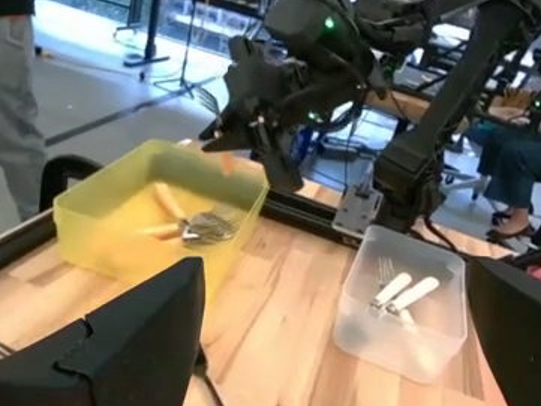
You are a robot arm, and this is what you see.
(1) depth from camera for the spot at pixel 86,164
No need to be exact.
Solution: 63cm.
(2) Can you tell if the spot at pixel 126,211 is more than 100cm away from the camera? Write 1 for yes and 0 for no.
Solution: 0
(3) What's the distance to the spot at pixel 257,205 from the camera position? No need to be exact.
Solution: 61cm.
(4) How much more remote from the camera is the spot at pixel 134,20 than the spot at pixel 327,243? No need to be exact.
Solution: 414cm.
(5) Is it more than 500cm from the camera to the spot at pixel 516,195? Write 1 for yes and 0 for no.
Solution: 0
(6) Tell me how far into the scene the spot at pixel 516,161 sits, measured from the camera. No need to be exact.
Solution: 213cm.
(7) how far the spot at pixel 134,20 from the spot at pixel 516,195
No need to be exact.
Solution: 404cm.
